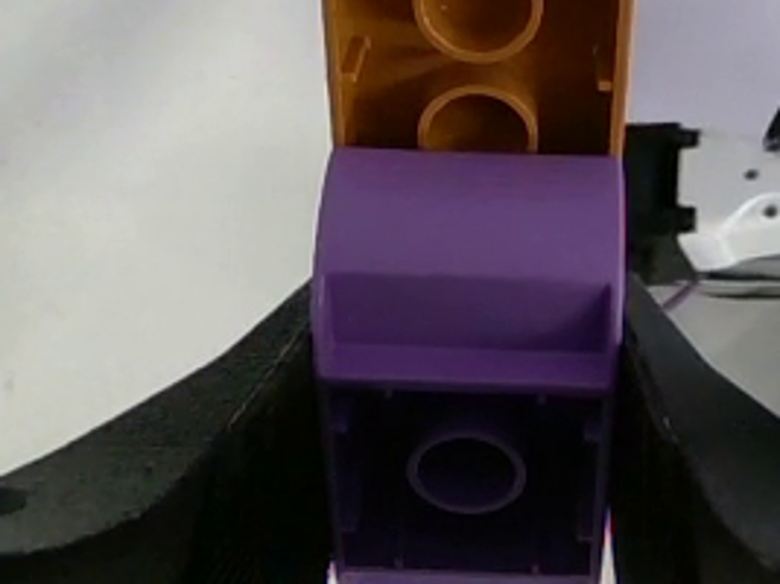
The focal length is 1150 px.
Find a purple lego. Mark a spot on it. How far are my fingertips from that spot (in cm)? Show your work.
Where the fingertips would meet: pixel (473, 289), depth ≈ 14.9 cm
Purple lego: pixel (468, 270), depth ≈ 11.2 cm
Ahead = object depth − fingertip depth = 11.2 − 14.9 = -3.7 cm
Right of the fingertips ≈ 0.1 cm
Down from the fingertips ≈ -0.6 cm
Distance = √(ahead² + right² + down²) = √((-3.7)² + 0.1² + (-0.6)²) = 3.7 cm
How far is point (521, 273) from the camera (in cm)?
11.3
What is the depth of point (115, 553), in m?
0.06
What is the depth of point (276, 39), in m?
0.50
